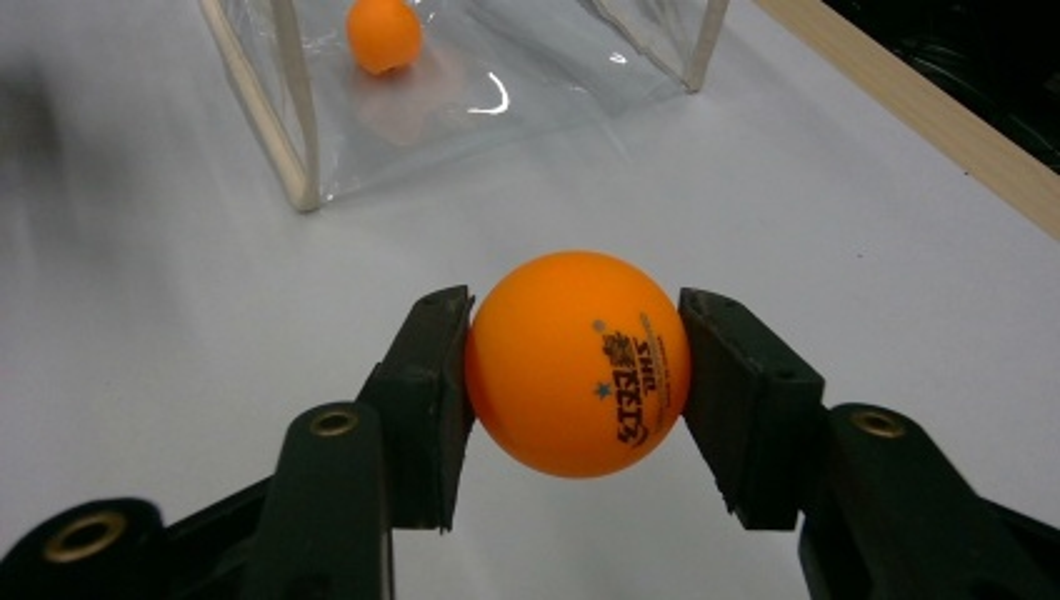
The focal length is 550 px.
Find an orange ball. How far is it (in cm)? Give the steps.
Pixel: (383, 33)
Edges: (348, 37), (421, 37)
Size in the image = 421 - 348 = 73 px
Real size ≈ 3.7 cm
Distance from the camera = focal length · real size / size in the image = 550 · 3.7 / 73 = 27.9 cm
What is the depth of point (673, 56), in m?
0.34
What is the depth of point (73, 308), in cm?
21.0
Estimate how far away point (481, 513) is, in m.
0.19
